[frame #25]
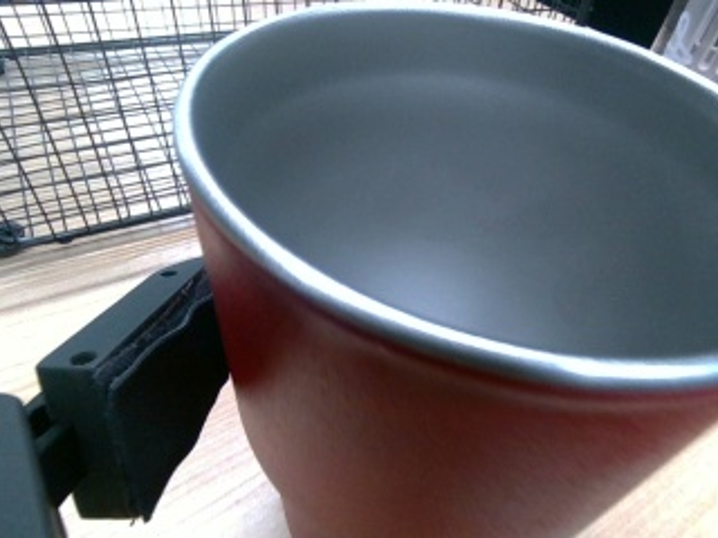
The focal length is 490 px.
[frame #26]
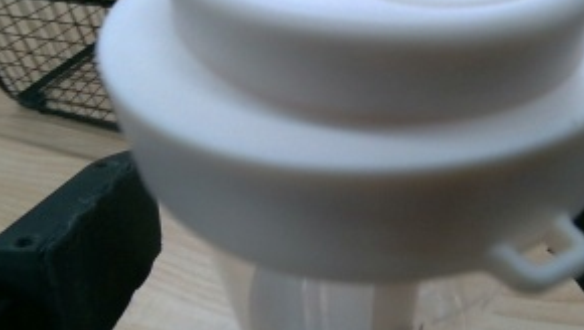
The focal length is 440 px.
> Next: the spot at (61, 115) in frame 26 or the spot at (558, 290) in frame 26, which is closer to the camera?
the spot at (558, 290) in frame 26
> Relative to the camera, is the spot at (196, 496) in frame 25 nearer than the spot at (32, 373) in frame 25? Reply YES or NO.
YES
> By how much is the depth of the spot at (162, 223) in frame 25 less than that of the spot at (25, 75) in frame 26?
5.0 in
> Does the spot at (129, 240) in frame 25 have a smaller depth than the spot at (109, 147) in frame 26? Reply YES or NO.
YES
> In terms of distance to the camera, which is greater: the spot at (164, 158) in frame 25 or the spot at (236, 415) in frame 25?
the spot at (164, 158) in frame 25
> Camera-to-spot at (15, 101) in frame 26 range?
14.0 in
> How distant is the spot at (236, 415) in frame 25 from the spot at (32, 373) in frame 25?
2.9 in
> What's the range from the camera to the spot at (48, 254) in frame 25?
8.7 in
